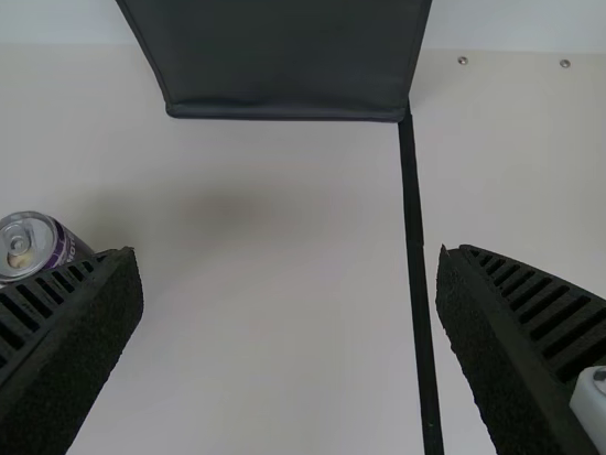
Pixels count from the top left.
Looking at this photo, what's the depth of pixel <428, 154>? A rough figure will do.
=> 51 cm
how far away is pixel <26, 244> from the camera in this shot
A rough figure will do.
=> 31 cm
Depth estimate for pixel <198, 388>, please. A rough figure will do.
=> 40 cm
